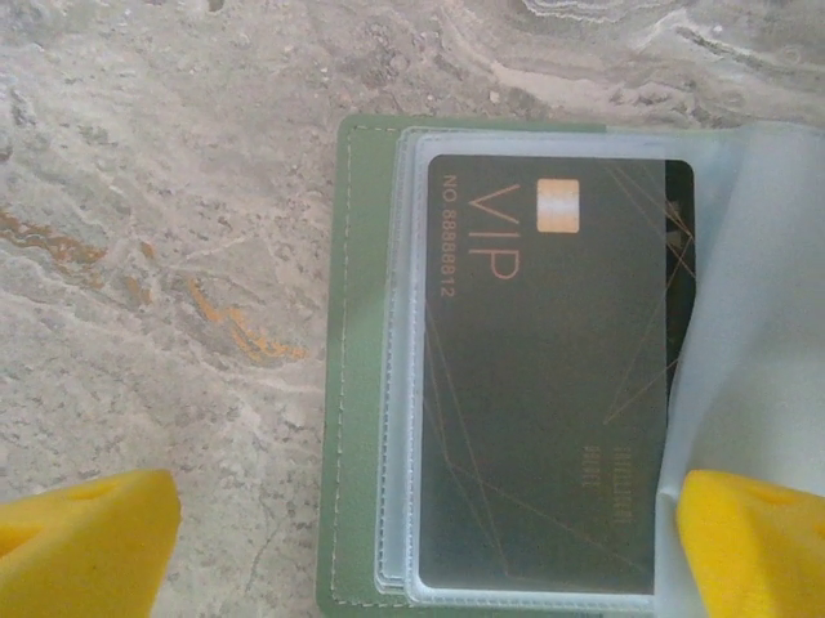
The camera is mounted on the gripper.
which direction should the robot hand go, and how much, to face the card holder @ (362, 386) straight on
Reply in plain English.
Lining the jaws up with the card holder @ (362, 386) requires a translation of 0.013 meters left and 0.013 meters up.

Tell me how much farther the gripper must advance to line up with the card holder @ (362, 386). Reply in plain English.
Projected onto the approach axis, the distance from the fingertips to the card holder @ (362, 386) comes to 0.018 meters.

